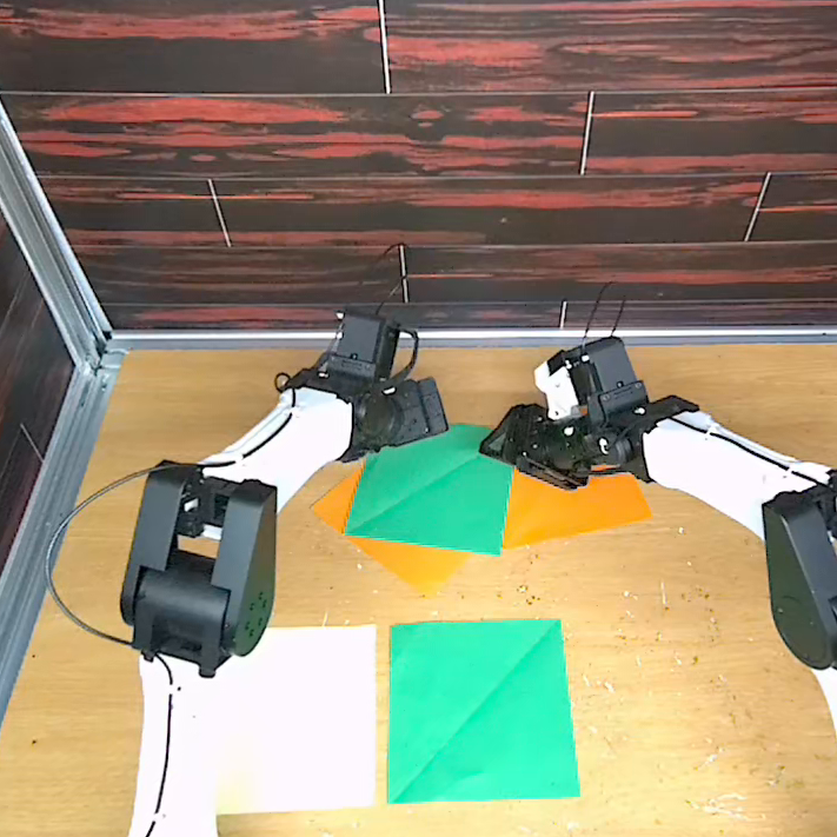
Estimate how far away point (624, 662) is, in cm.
93.1
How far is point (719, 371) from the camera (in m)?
1.195
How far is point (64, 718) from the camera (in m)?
0.899
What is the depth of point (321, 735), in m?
0.877
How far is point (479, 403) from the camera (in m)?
1.168
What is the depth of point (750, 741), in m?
0.878
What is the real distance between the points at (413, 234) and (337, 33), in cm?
28.3
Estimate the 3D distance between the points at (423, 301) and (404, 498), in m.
0.309
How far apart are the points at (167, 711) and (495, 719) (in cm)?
38.1
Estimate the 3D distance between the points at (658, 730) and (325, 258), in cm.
70.5
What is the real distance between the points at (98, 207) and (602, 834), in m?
0.928
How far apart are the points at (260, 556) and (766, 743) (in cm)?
57.2
